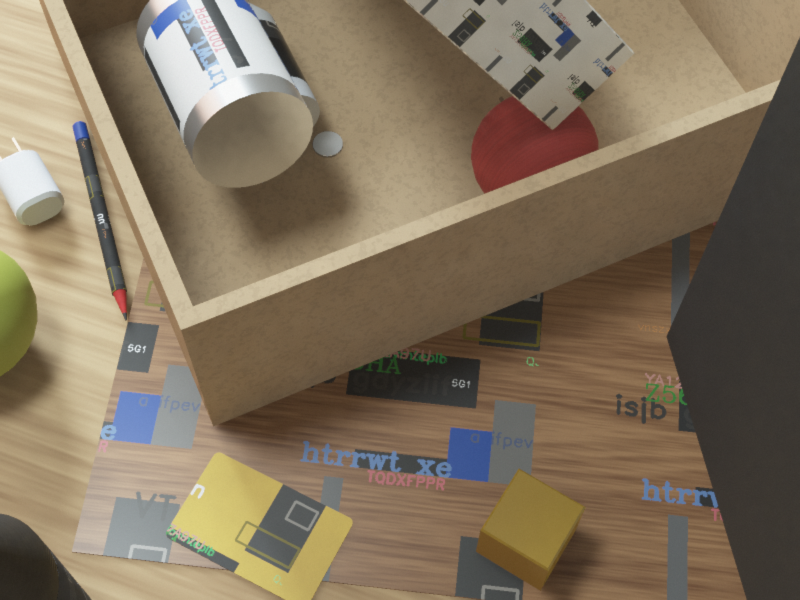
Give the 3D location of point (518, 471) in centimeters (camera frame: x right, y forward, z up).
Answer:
(6.1, 63.6, -8.8)

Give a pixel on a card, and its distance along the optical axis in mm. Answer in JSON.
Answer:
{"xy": [260, 529], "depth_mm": 660}

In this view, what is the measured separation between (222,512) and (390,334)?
0.434 feet

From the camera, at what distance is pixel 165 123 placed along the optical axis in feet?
2.559

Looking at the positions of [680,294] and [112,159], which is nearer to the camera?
[112,159]

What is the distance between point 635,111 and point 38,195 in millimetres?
371

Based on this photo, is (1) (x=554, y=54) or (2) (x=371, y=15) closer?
(1) (x=554, y=54)

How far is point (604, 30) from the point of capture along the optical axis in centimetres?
65.0

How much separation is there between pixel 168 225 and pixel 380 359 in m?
0.155

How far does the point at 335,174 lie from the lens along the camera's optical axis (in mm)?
763

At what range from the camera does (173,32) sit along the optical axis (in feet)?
2.224

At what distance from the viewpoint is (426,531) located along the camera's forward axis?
26.01 inches

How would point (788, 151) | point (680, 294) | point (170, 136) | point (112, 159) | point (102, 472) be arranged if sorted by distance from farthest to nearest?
point (170, 136)
point (680, 294)
point (102, 472)
point (112, 159)
point (788, 151)

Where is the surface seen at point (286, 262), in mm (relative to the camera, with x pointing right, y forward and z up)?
(-67, 734, 22)

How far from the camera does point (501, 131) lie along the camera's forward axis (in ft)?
2.288

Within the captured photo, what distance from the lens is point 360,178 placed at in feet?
2.499

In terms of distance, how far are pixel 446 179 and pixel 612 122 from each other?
114 millimetres

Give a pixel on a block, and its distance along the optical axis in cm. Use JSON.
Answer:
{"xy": [529, 529], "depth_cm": 62.1}

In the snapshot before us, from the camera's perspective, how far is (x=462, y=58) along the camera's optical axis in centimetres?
80.6
